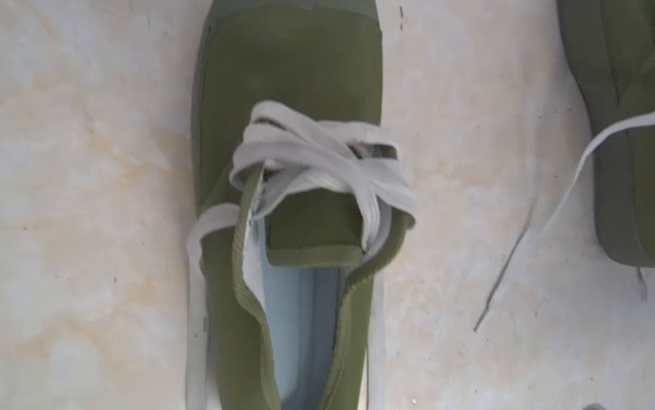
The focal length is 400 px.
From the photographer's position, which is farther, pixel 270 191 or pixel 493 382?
pixel 493 382

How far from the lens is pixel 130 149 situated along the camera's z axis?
19.0 cm

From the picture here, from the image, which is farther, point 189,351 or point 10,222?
point 189,351

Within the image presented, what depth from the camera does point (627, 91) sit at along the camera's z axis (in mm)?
306

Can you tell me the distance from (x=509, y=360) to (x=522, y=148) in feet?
0.507

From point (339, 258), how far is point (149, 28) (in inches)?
5.55

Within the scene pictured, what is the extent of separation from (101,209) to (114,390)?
8.9cm

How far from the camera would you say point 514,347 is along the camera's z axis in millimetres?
335

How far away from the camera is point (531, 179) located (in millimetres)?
329

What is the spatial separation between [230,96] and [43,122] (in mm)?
89

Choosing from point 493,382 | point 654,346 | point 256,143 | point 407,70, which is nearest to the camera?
point 256,143

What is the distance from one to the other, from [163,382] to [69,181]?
11.1 cm

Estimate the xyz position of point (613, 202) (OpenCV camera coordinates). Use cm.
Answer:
(21.7, -0.1, 34.4)

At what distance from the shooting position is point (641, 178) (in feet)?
1.045

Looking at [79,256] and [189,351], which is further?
[189,351]

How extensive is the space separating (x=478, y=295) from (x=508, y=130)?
115 mm

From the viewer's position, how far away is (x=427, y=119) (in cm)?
27.8

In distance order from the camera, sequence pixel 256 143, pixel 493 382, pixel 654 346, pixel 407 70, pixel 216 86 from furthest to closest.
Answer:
pixel 654 346
pixel 493 382
pixel 407 70
pixel 216 86
pixel 256 143

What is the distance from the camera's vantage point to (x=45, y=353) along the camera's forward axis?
0.176 metres

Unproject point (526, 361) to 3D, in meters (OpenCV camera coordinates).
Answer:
(0.156, 0.118, 0.343)

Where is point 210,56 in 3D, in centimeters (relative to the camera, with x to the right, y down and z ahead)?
(-5.3, -6.2, 17.5)

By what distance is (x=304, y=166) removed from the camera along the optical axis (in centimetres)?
15.4

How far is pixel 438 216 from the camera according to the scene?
0.289 meters
